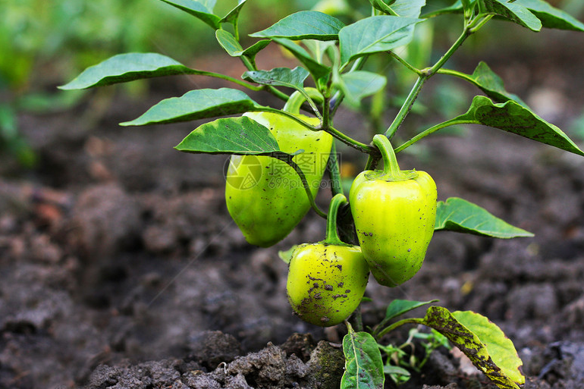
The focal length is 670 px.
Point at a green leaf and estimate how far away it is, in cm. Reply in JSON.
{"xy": [196, 106], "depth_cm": 41.5}
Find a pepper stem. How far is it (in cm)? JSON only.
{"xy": [334, 221], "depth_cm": 49.9}
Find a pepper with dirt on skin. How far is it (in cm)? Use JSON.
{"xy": [275, 179], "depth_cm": 49.8}
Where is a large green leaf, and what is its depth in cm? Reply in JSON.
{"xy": [127, 70], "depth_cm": 47.3}
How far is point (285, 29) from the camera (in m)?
0.434
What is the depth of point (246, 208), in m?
0.509
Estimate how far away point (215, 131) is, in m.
0.451
